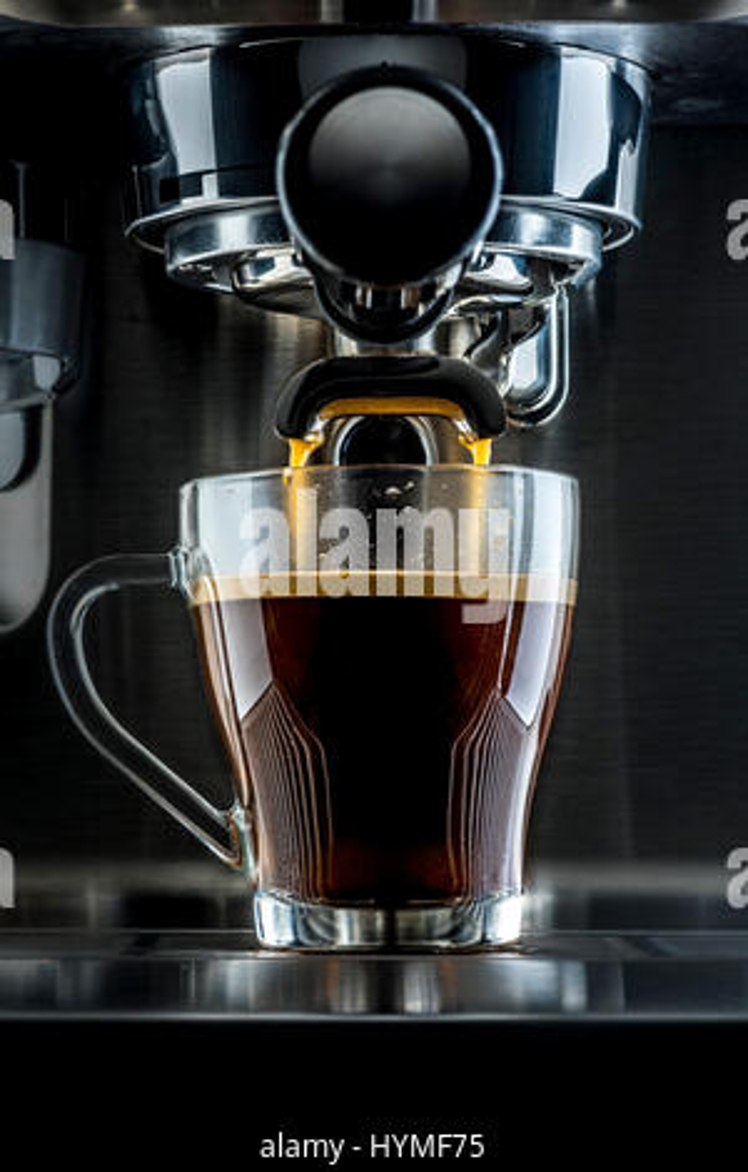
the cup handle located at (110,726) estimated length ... 0.07 metres
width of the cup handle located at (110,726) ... 0.03 metres
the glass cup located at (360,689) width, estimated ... 0.09 metres
